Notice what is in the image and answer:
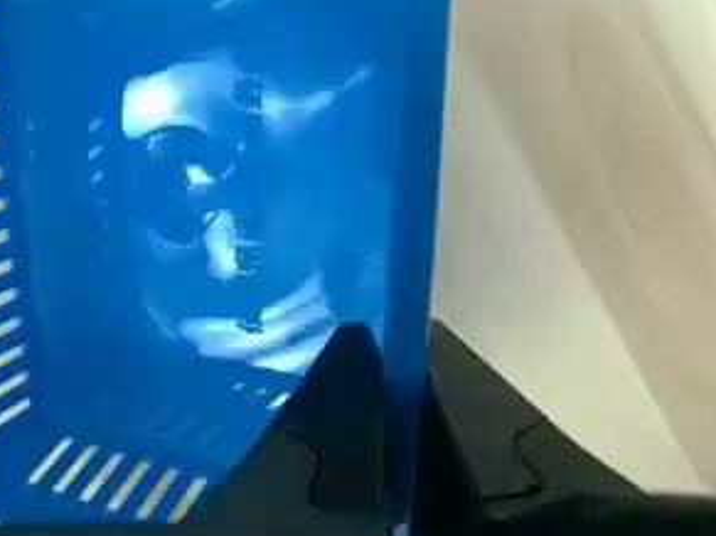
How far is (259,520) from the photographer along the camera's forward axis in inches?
2.29

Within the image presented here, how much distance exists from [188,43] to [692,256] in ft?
0.40

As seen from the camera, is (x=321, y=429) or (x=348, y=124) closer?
(x=321, y=429)

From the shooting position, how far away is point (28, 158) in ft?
0.60

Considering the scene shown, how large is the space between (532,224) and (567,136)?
0.02 meters

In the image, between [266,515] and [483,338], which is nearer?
[266,515]

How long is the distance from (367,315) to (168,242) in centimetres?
5.1

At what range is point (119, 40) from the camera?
0.17 metres

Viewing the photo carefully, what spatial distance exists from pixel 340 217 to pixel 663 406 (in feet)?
0.28

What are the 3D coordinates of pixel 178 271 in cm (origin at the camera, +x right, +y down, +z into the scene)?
(-4.4, 0.1, 19.1)

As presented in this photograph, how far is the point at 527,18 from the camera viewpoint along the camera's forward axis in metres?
0.18

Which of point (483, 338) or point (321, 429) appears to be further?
point (483, 338)

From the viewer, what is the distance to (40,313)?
0.20 metres

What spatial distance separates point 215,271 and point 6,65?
6.8cm

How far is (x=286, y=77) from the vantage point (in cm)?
17.4

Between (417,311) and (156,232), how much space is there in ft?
0.39

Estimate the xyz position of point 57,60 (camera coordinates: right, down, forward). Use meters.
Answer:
(-0.069, -0.048, 0.176)

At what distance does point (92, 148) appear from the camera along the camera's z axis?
0.18 metres

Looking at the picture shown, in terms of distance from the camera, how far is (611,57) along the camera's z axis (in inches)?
6.93

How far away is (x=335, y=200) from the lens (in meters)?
0.18

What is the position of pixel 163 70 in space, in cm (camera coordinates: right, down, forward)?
(-4.4, -4.5, 17.6)
